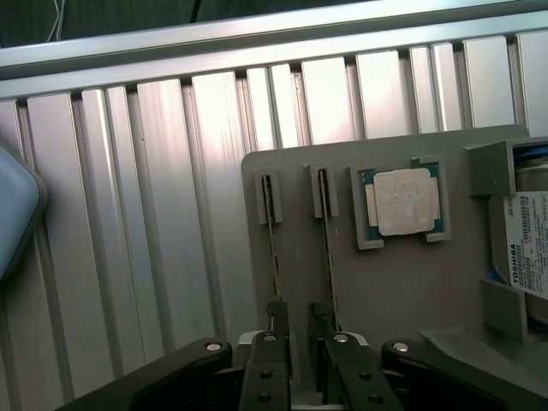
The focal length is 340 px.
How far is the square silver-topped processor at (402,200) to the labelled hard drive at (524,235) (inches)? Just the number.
2.8
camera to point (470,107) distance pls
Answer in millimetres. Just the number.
245
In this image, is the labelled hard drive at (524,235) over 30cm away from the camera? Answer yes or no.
No
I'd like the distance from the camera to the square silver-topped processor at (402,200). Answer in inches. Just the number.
8.8
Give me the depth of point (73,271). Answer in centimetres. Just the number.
24.5
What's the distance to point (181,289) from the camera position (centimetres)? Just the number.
24.6
